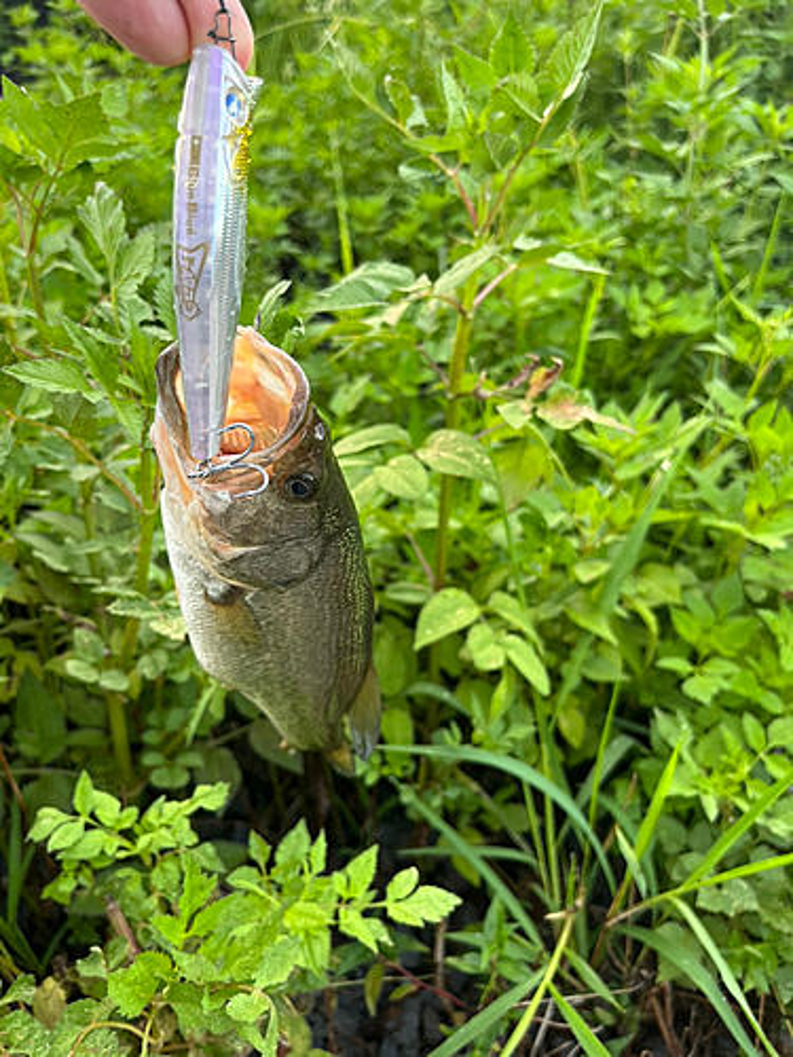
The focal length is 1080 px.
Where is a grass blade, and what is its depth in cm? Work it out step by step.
Position in the image: (624, 563)
Edge pixels: (555, 713), (701, 419)
Span in pixels = √((701 - 555)² + (713 - 419)²) = 328 px
Physical span ≈ 13.4 cm
Distance from the camera = focal length · physical span / span in pixels = 1080 · 13.4 / 328 = 44.1 cm
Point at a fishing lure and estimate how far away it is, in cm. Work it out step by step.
Position in the image: (212, 239)
Edge pixels: (204, 476), (220, 7)
Span in pixels = √((220 - 204)² + (476 - 7)²) = 469 px
Physical span ≈ 11.6 cm
Distance from the camera = focal length · physical span / span in pixels = 1080 · 11.6 / 469 = 26.7 cm
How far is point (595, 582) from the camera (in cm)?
46.2
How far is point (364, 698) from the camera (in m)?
0.407
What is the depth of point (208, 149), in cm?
26.5
